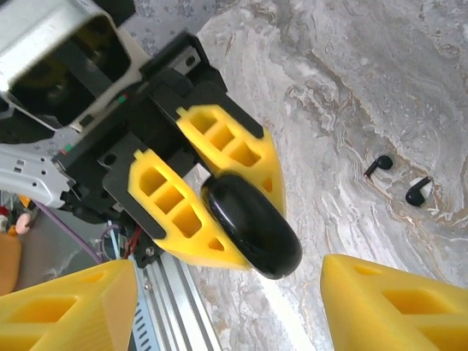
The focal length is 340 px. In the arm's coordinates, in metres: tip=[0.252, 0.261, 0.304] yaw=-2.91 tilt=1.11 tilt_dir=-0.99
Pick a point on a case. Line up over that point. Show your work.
Case: at (254, 228)
Going straight down, the gripper lands at: (285, 288)
Offset right in the picture ≈ -0.001 m
Offset up in the picture ≈ 0.018 m
Picture right, in the arm's axes = (cos(yaw), sin(yaw)) = (cos(-2.91), sin(-2.91)) = (-0.973, -0.230)
Picture up, in the arm's axes = (-sin(yaw), cos(yaw)) = (0.230, -0.973)
Move = offset right × picture right + offset up × picture up = -0.001 × (-0.973, -0.230) + 0.018 × (0.230, -0.973) = (0.005, -0.017) m
New position = tip + move = (0.252, 0.261) + (0.005, -0.017) = (0.257, 0.244) m
Distance to move = √(0.005² + (-0.017)²) = 0.018 m
Lined up to begin with (within 0.02 m)? 0.018 < 0.02, so yes
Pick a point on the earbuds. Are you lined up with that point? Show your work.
Earbuds: at (377, 163)
Going straight down, the gripper lands at: (285, 288)
Offset right in the picture ≈ 0.012 m
Offset up in the picture ≈ 0.153 m
Picture right, in the arm's axes = (cos(yaw), sin(yaw)) = (cos(-2.91), sin(-2.91)) = (-0.973, -0.230)
Picture up, in the arm's axes = (-sin(yaw), cos(yaw)) = (0.230, -0.973)
Move = offset right × picture right + offset up × picture up = 0.012 × (-0.973, -0.230) + 0.153 × (0.230, -0.973) = (0.024, -0.152) m
New position = tip + move = (0.252, 0.261) + (0.024, -0.152) = (0.276, 0.109) m
Distance to move = √(0.024² + (-0.152)²) = 0.154 m
Lined up (within 0.02 m)? 0.154 ≥ 0.02, so no
